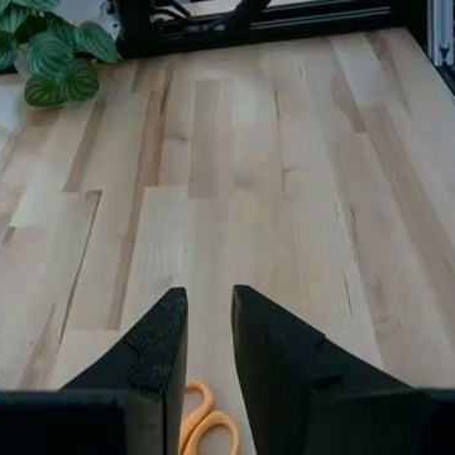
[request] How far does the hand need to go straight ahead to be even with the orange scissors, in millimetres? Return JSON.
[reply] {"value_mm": 98}
